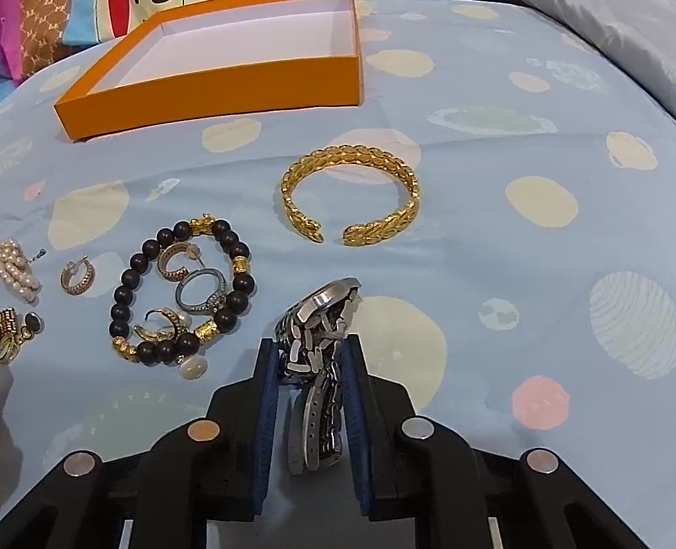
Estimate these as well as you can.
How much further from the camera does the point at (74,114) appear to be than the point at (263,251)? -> approx. 2 in
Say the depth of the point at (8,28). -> approx. 16 in
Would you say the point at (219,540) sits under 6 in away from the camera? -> yes
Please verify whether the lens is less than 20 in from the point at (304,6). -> yes
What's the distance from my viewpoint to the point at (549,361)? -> approx. 5 in
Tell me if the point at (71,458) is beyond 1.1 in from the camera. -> yes
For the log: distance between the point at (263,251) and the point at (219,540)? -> approx. 4 in
